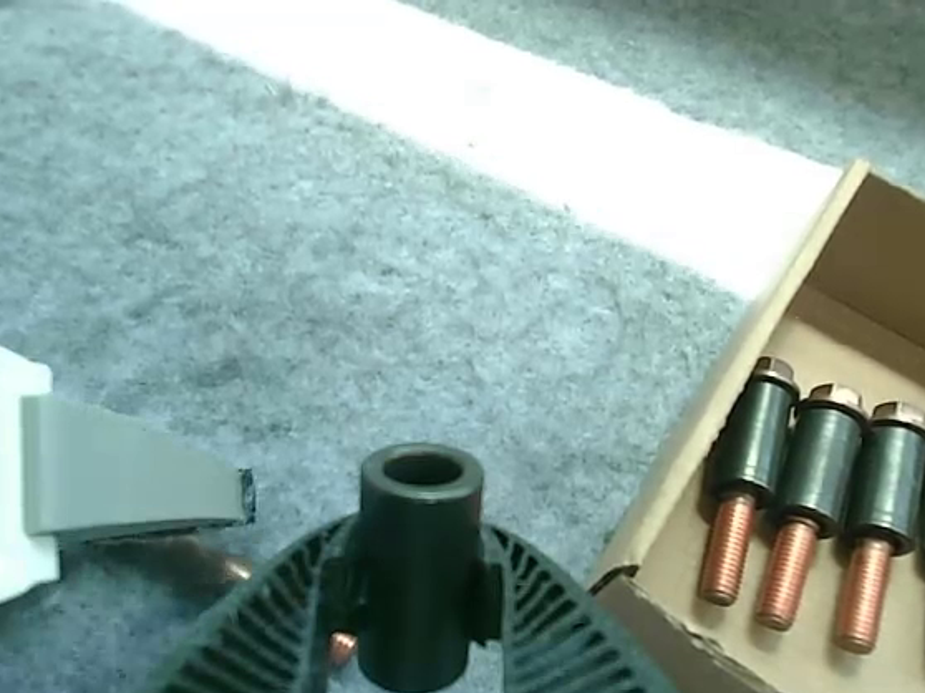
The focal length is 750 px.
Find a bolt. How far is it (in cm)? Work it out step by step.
Position in the image: (748, 451)
Edges: (710, 601), (772, 359)
Apparent size = √((772 − 710)² + (601 − 359)²) = 250 px
True size ≈ 7.4 cm
Distance = focal length × true size ÷ apparent size = 750 × 7.4 ÷ 250 = 22.2 cm
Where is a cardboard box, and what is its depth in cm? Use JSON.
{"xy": [866, 310], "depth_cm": 25.6}
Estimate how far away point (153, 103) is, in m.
0.271
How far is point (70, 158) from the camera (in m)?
0.254
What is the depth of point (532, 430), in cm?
22.4
